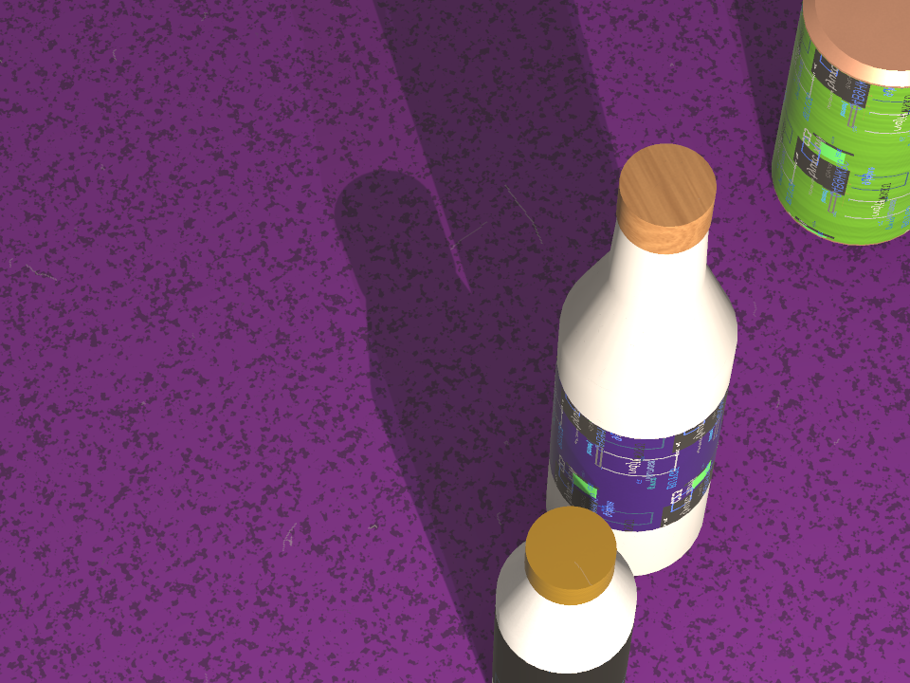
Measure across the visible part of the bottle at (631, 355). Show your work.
Real size ≈ 5.8 cm
Edges: (558, 342), (730, 373)
Apparent size = √((730 - 558)² + (373 - 342)²) = 175 px
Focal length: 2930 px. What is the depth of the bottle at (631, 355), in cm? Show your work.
Distance = focal length × real size / apparent size = 2930 × 5.8 / 175 = 97.1 cm
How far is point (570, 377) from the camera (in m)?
0.98
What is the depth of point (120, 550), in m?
1.10
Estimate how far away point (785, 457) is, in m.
1.12
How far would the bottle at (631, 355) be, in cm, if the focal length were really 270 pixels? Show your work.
Distance = focal length × real size / apparent size = 270 × 5.8 / 175 = 8.9 cm
